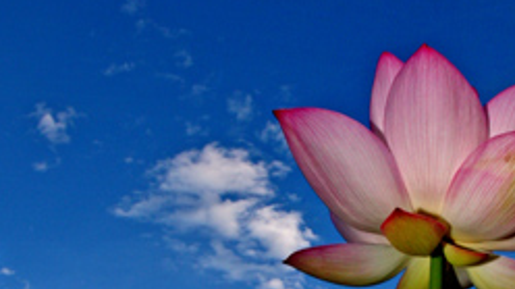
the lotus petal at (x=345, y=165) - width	53 millimetres
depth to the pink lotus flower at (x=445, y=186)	802 millimetres
